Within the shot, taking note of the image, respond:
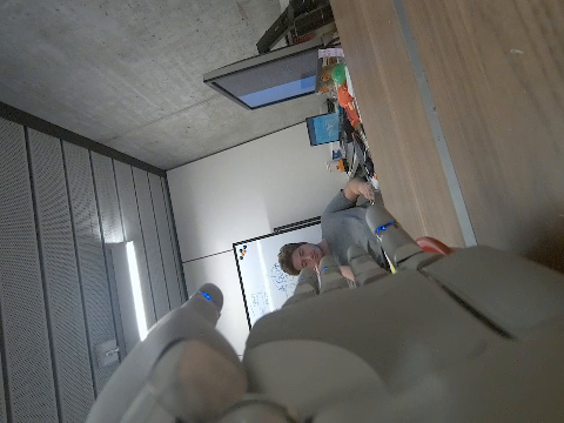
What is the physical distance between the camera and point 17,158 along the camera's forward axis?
1.262 metres

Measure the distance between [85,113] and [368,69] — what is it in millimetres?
1731

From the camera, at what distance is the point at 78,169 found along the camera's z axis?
1.596m

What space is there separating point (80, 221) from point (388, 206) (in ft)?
5.845

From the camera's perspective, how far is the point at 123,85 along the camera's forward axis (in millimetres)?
1382

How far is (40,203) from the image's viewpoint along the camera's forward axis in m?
1.320

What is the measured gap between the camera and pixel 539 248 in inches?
6.55

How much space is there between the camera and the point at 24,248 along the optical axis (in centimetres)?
118.7

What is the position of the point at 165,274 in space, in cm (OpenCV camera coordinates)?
(-101.8, 50.2, 215.4)

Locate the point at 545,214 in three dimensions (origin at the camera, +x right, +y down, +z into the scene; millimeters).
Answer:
(145, 2, 157)

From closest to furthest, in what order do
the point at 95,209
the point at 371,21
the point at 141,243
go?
1. the point at 371,21
2. the point at 95,209
3. the point at 141,243

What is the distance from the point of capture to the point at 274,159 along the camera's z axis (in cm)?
238.7

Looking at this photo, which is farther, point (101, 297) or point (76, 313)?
point (101, 297)

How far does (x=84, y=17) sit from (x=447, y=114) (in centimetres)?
134.6

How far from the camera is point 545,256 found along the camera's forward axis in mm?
163

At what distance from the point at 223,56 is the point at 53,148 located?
44.75 inches

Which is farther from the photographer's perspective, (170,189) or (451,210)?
(170,189)

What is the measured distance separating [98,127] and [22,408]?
1454mm

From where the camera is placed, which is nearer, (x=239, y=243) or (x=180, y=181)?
(x=239, y=243)

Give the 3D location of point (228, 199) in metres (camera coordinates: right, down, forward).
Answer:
(-0.510, -0.103, 2.411)

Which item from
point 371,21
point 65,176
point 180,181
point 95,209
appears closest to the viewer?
point 371,21

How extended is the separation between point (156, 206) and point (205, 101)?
1.052 m

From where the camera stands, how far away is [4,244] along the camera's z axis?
3.645ft
